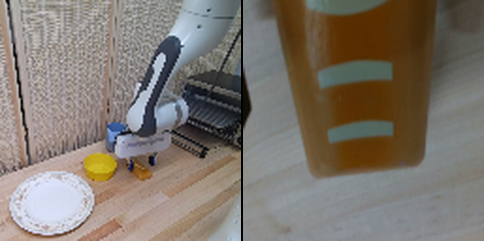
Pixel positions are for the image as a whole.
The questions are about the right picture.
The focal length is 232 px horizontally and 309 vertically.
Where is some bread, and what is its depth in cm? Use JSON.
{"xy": [366, 85], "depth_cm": 6.8}
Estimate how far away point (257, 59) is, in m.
0.091
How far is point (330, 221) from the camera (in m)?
0.138
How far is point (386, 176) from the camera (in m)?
0.122
